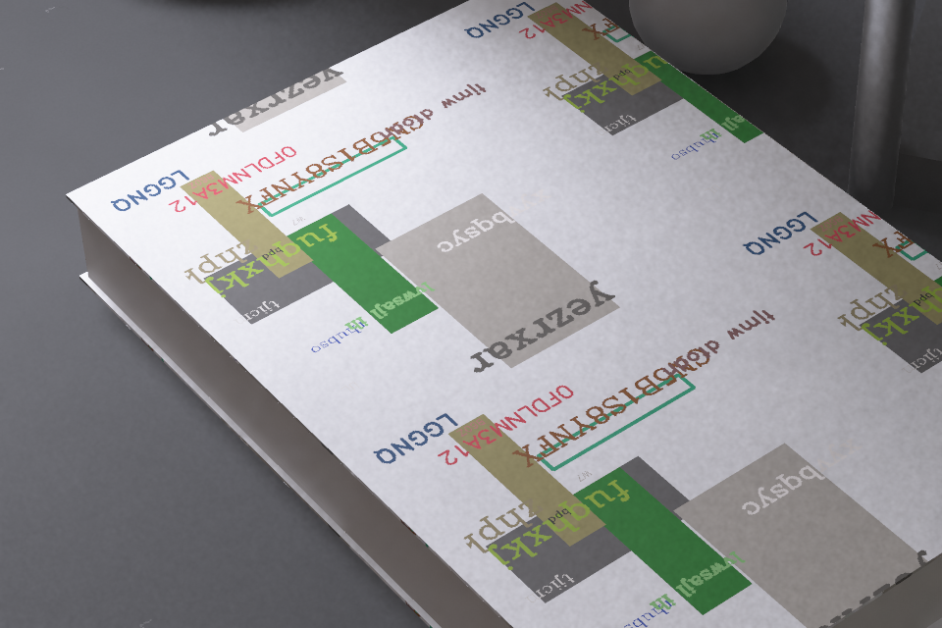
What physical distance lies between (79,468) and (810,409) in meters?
0.171

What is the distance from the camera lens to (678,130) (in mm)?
680

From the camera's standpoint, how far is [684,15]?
2.340ft

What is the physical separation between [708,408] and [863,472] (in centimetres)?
3.8

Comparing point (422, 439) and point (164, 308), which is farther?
point (164, 308)

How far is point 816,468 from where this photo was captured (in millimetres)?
594

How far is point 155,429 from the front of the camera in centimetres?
64.7

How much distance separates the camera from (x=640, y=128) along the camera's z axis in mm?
681

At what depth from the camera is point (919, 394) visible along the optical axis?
0.610 m

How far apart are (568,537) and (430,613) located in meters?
0.040

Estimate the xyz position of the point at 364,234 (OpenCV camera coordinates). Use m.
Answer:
(-0.026, -0.019, 0.654)

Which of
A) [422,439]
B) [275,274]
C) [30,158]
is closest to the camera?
[422,439]

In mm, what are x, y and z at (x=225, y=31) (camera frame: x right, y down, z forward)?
(-69, -79, 760)

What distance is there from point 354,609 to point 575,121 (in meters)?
0.148

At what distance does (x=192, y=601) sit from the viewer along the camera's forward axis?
1.993ft

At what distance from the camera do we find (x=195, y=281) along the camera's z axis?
2.111 ft

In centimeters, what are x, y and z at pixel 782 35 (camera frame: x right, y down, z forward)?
(8.6, -7.7, 75.3)

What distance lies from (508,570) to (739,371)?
7.9 centimetres

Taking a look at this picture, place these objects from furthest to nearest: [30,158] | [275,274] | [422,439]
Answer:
[30,158]
[275,274]
[422,439]

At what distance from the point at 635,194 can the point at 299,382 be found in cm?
10.1

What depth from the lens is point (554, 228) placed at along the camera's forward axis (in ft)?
2.146

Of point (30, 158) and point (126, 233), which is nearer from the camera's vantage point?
point (126, 233)

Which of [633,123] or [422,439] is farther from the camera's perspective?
[633,123]
